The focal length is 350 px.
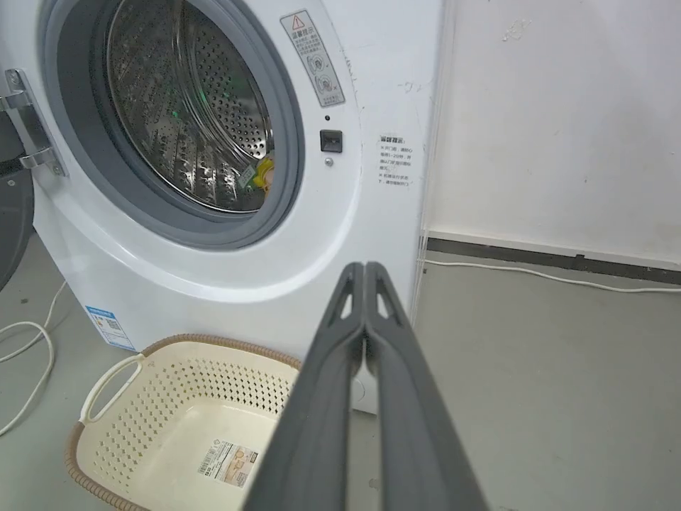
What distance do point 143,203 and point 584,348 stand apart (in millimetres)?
866

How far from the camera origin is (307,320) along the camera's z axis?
49.0cm

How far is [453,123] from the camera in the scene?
2.581 feet

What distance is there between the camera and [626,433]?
1.837 feet

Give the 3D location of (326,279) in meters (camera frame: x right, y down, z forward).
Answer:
(-0.017, 0.030, 0.432)

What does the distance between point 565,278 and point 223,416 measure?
0.86 meters

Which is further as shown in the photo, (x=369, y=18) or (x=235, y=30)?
(x=235, y=30)

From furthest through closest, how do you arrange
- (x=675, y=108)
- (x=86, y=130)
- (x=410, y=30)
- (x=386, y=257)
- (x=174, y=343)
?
(x=675, y=108)
(x=174, y=343)
(x=86, y=130)
(x=386, y=257)
(x=410, y=30)

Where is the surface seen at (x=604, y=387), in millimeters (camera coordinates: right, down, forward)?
(503, 253, 631)

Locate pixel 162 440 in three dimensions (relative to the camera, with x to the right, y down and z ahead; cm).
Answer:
(-29.9, 31.0, 59.0)

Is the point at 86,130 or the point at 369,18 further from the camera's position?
the point at 86,130

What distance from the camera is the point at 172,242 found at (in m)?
0.52

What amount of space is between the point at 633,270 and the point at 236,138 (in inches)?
39.48

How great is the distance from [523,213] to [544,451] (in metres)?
0.54

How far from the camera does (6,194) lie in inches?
17.80

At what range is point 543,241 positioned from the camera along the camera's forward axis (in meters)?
0.88

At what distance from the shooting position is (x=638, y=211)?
0.76 m

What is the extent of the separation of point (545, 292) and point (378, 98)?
0.76 metres

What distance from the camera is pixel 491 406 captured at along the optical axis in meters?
0.62

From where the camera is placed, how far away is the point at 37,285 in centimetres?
95.7

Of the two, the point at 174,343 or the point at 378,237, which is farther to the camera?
the point at 174,343

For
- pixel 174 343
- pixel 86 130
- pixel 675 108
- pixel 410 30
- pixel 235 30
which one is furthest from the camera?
pixel 675 108

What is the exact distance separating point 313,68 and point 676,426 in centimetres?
81.1
